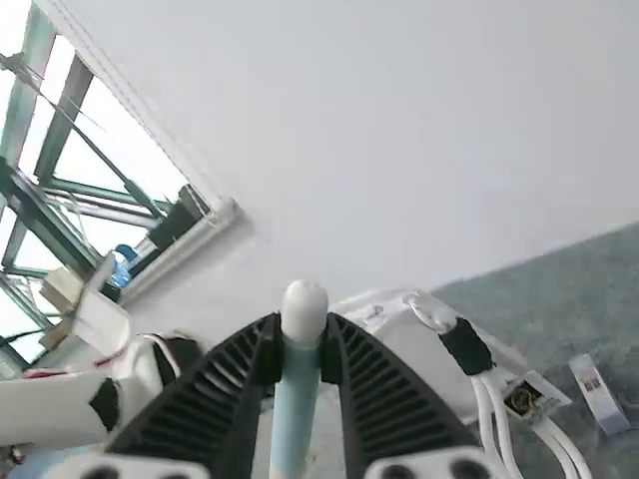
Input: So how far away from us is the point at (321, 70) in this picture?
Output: 53.4 cm
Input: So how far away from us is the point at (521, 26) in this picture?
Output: 39.7 cm
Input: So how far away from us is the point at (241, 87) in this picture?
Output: 60.8 cm
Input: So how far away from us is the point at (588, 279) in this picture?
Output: 41.2 cm
